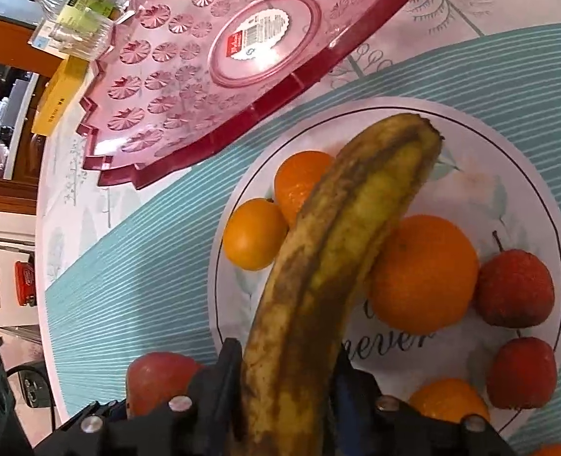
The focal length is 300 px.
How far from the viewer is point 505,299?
0.267ft

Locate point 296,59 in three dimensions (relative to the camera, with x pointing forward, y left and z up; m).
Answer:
(0.173, -0.010, 0.110)

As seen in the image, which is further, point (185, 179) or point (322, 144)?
point (185, 179)

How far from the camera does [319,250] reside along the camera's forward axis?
9.0cm

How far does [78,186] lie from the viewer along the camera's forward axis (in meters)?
0.33

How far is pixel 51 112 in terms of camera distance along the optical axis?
448 mm

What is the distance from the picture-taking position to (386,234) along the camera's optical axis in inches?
3.53

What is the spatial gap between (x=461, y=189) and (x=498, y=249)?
0.03m

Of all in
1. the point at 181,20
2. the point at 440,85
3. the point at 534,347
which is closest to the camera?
the point at 534,347

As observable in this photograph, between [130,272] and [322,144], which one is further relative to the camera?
[130,272]

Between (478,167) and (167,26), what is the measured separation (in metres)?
0.27

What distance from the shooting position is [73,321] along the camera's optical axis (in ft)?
1.00

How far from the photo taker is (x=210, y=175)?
199mm

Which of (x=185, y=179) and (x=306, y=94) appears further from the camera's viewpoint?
(x=185, y=179)

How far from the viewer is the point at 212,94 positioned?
203mm

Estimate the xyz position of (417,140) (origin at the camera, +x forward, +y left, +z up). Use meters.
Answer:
(0.076, -0.038, 0.026)

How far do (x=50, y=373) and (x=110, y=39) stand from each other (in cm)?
52.2

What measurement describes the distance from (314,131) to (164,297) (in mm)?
156

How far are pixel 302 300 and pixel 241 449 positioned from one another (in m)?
0.05

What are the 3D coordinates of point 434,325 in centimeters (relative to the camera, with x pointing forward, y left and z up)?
(9.3, -5.5, -3.3)

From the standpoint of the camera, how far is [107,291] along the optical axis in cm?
25.8

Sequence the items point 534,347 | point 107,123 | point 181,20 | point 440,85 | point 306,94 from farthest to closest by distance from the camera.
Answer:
point 181,20 → point 107,123 → point 306,94 → point 440,85 → point 534,347

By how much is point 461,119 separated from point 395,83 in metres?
0.04
